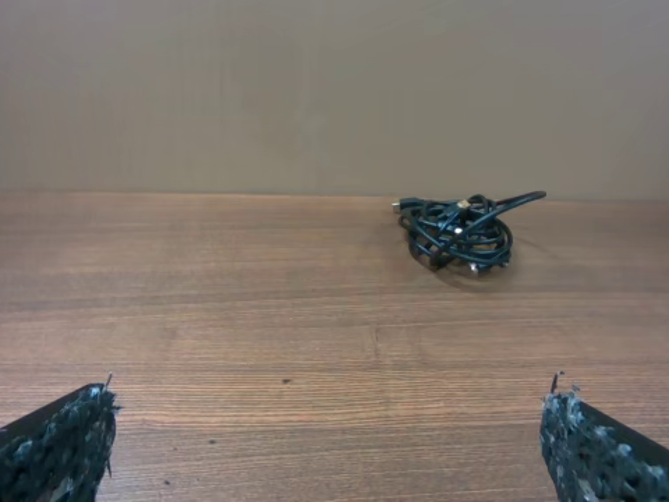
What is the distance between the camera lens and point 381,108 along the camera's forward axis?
0.57 metres

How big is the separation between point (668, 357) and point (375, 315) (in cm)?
24.3

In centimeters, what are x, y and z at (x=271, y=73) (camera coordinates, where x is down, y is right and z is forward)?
(-21.3, -7.6, 54.1)

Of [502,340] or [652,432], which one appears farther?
[502,340]

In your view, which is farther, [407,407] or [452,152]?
[452,152]

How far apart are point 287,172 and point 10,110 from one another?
1.107 feet

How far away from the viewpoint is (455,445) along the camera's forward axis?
11.27 inches

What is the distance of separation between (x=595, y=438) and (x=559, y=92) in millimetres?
611

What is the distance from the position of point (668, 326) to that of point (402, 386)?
268 millimetres

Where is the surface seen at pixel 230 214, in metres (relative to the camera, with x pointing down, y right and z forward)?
(-0.045, -0.127, 0.553)

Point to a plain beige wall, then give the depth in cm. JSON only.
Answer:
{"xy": [307, 84], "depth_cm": 55.1}

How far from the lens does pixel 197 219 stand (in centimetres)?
53.7

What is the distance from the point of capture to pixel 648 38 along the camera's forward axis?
559 millimetres

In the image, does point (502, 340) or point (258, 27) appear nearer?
point (502, 340)

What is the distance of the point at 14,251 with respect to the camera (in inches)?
17.95

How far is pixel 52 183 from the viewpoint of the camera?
585 millimetres

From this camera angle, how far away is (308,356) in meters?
0.35

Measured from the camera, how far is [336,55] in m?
0.54
